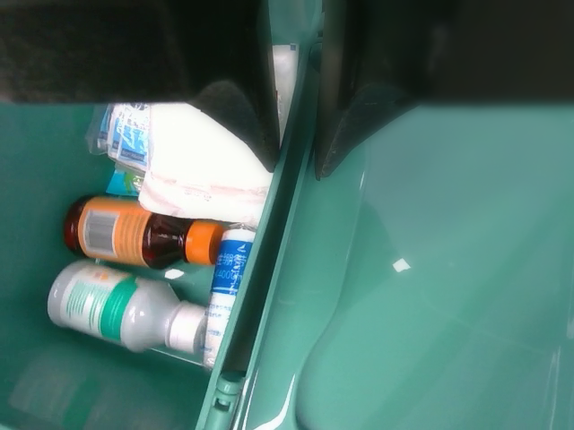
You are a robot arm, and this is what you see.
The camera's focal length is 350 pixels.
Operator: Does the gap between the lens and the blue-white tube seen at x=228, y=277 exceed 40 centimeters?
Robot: No
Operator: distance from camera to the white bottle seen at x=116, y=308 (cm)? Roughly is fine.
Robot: About 20 centimeters
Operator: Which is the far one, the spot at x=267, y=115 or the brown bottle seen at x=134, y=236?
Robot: The brown bottle seen at x=134, y=236
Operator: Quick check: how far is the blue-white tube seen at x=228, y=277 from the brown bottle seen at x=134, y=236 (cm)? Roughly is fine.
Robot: About 6 centimeters
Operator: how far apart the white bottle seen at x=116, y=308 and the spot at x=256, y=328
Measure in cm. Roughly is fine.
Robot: About 12 centimeters
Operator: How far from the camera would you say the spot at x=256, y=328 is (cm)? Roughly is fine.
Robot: About 12 centimeters
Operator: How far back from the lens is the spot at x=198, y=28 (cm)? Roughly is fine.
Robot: About 3 centimeters
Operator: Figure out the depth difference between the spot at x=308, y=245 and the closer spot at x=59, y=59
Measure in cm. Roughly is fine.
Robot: About 11 centimeters
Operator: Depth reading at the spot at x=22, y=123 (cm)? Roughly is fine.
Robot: About 19 centimeters
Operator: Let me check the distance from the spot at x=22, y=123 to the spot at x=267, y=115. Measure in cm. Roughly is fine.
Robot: About 19 centimeters
